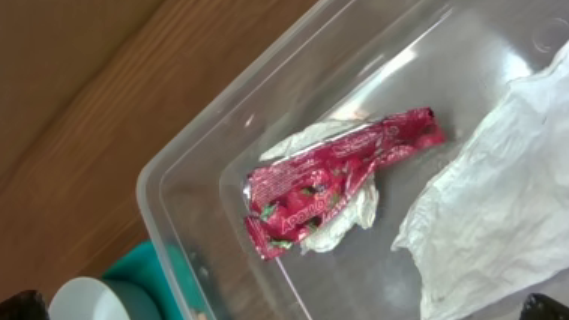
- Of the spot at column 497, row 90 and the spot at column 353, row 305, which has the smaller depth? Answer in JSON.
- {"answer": "spot at column 497, row 90"}
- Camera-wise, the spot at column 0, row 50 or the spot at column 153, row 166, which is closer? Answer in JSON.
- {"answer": "spot at column 153, row 166"}
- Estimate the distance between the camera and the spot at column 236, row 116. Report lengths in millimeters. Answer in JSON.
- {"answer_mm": 299}
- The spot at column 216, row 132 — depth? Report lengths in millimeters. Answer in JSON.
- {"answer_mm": 303}
